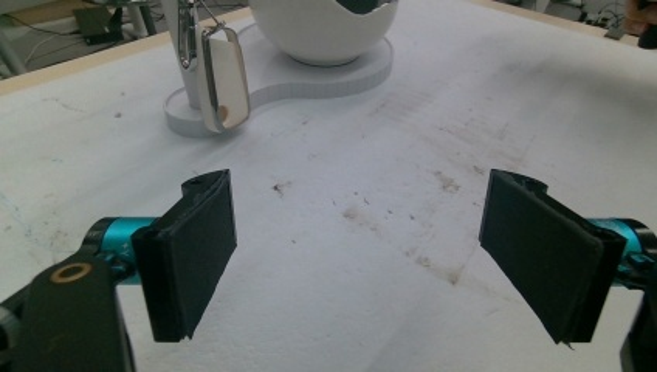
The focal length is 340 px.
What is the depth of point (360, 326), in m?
0.162
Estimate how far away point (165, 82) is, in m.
0.310
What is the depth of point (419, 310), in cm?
16.9
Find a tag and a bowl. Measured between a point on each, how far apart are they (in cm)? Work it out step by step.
Tag: at (225, 81), depth ~ 23.2 cm
Bowl: at (326, 31), depth ~ 26.8 cm
Difference in the image plane ~ 8.6 cm
Depth difference = 26.8 - 23.2 = 3.6 cm
Straight-line distance = sqrt(difference in the image plane**2 + depth difference**2) = sqrt(8.6**2 + 3.6**2) = 9.3 cm
